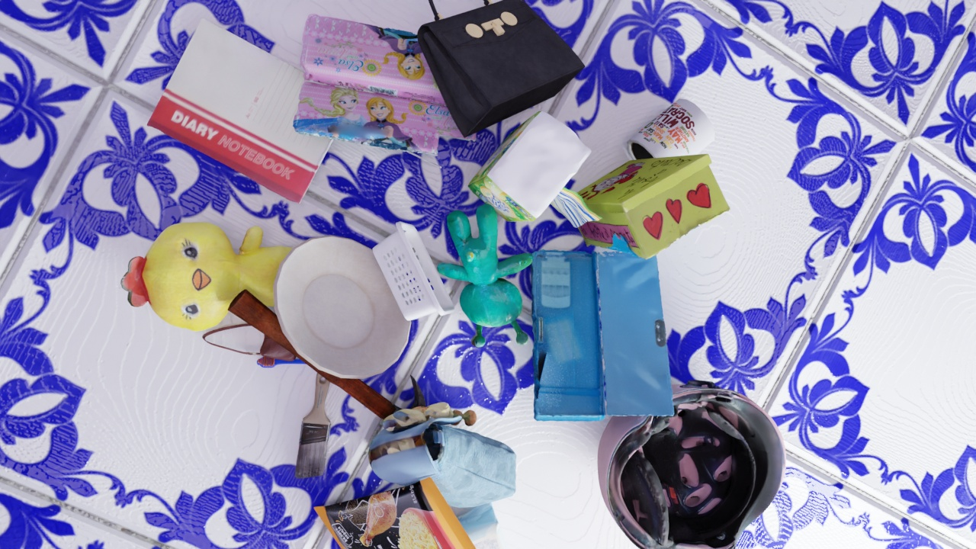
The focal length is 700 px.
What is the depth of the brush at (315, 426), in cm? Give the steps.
Edges: (322, 375), (309, 477)
Actual size parallel to the image plane: about 13.7 cm
Size in the image = sqrt((322 - 309)^2 + (477 - 375)^2) = 103 px
Distance from the camera = focal length * actual size / size in the image = 700 * 13.7 / 103 = 93.1 cm
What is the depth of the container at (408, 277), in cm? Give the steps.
Edges: (397, 222), (441, 315)
Actual size parallel to the image plane: about 13.2 cm
Size in the image = sqrt((441 - 397)^2 + (315 - 222)^2) = 103 px
Distance from the camera = focal length * actual size / size in the image = 700 * 13.2 / 103 = 89.7 cm
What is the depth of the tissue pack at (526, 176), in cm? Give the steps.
Edges: (469, 184), (599, 218)
Actual size parallel to the image plane: about 16.6 cm
Size in the image = sqrt((599 - 469)^2 + (218 - 184)^2) = 134 px
Distance from the camera = focal length * actual size / size in the image = 700 * 16.6 / 134 = 86.7 cm
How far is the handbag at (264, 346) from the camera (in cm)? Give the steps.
Edges: (203, 333), (296, 359)
Actual size parallel to the image plane: about 12.4 cm
Size in the image = sqrt((296 - 203)^2 + (359 - 333)^2) = 97 px
Distance from the camera = focal length * actual size / size in the image = 700 * 12.4 / 97 = 89.5 cm
